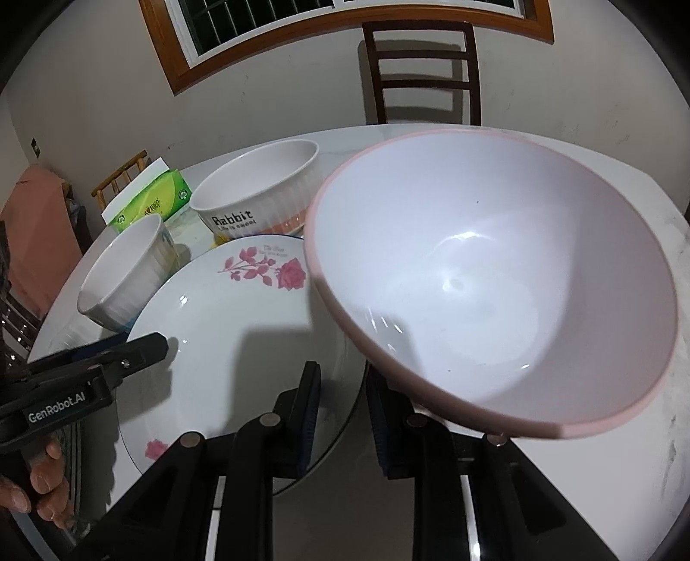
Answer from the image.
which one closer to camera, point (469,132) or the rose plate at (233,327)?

Point (469,132)

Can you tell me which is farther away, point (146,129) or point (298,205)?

Point (146,129)

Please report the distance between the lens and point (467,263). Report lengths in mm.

About 141 millimeters

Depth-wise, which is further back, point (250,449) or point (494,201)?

Point (494,201)

